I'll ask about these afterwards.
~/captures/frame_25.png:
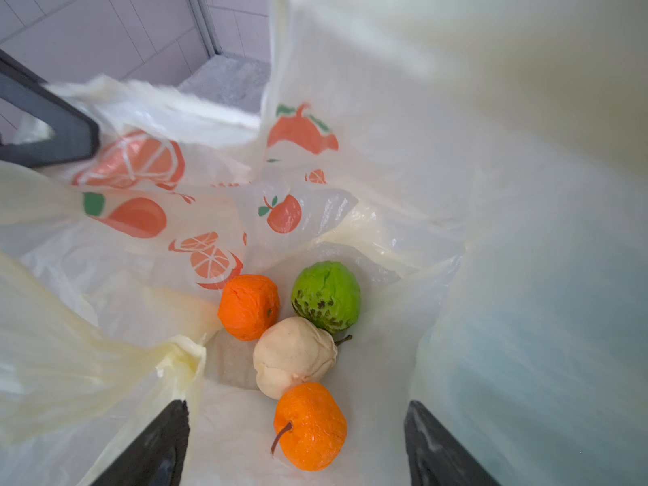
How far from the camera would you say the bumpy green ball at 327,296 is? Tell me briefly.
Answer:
About 26.2 cm from the camera.
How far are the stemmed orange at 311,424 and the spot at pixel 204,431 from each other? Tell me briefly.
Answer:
13.4 cm
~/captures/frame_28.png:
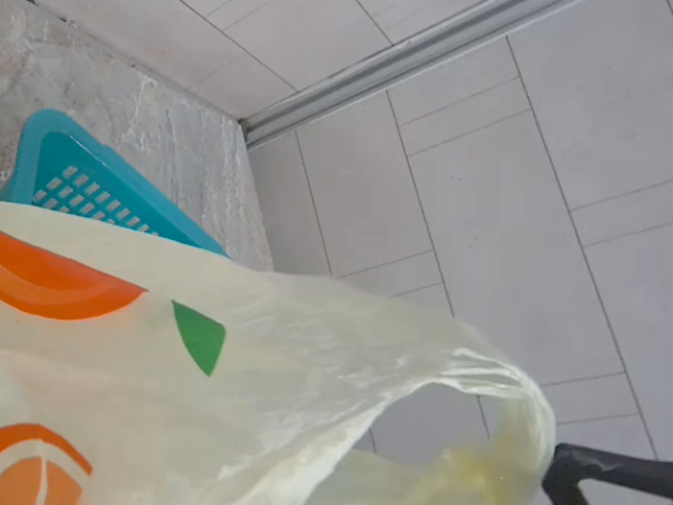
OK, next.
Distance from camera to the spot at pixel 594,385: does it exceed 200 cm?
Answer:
No
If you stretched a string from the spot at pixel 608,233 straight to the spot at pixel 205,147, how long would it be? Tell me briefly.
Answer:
Looks like 42.0 cm.
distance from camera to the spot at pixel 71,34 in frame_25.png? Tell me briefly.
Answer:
49.0 cm.
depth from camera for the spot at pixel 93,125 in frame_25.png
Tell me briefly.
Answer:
Roughly 10.8 cm from the viewpoint.
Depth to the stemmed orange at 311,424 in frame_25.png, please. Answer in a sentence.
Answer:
I'd say 20.4 cm.
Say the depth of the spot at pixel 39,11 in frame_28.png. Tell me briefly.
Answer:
Looks like 51.8 cm.
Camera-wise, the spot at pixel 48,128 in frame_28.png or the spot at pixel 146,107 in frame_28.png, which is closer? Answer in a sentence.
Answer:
That would be the spot at pixel 48,128 in frame_28.png.
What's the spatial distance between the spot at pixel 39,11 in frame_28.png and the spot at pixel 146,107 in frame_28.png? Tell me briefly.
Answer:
Straight line: 15.4 cm.
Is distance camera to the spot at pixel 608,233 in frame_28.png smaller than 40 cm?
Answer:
No
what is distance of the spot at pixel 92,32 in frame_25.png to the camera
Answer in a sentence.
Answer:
The spot at pixel 92,32 in frame_25.png sits about 51.3 cm away.
